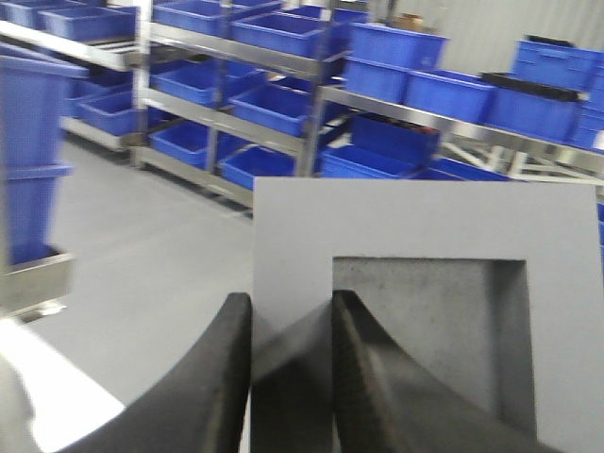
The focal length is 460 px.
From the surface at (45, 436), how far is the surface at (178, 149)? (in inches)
106.3 in

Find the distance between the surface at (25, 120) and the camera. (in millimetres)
712 mm

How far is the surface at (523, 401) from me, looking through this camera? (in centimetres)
11.9 cm

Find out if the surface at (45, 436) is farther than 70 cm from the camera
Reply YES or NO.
NO

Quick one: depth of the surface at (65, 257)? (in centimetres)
78.9 cm

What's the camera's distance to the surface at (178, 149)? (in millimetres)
3056 mm

